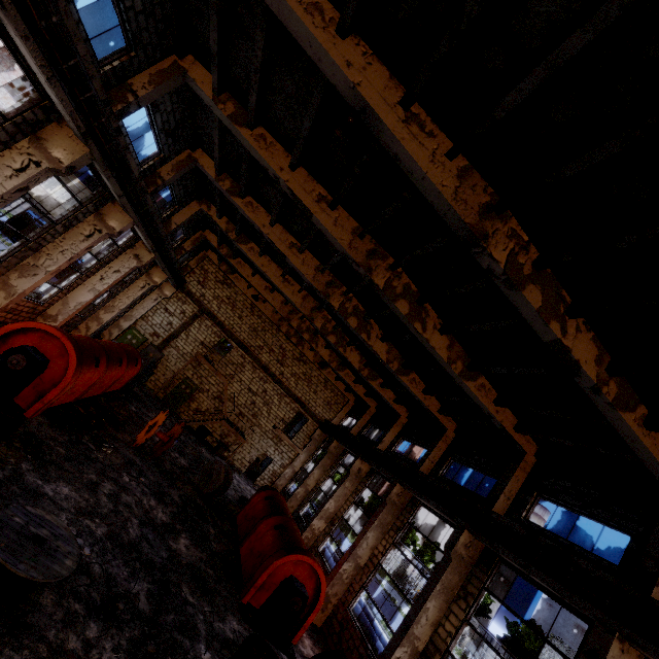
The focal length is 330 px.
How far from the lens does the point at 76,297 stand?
1595cm

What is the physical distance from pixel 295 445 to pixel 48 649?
70.9ft

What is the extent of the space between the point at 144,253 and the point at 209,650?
16.2 metres

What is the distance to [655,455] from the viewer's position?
25.4ft

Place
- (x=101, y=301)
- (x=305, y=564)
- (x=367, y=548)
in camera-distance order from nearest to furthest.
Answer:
(x=305, y=564) < (x=367, y=548) < (x=101, y=301)

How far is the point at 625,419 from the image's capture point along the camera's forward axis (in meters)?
7.54

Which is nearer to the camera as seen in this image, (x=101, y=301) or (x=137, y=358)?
(x=137, y=358)

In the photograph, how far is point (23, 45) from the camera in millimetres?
5930

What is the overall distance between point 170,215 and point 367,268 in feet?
40.3

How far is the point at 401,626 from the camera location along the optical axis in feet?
34.2

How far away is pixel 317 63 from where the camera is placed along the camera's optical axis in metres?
6.34

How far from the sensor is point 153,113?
35.6 feet

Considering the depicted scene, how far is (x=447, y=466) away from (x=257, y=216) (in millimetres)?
14376

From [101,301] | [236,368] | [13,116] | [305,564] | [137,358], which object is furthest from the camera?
[236,368]

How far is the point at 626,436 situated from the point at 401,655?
911 cm

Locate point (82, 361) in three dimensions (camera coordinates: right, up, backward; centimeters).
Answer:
(-781, -103, -1043)

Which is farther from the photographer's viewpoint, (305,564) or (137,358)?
(137,358)

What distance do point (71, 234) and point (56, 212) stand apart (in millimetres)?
20154

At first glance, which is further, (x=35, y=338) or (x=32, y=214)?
(x=32, y=214)

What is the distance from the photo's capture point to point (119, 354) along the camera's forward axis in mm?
15094

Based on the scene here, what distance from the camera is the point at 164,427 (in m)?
19.5

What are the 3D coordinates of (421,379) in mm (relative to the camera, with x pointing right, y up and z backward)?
(4523, -2451, -16172)

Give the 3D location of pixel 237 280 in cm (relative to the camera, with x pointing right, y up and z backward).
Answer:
(-756, 401, -2702)
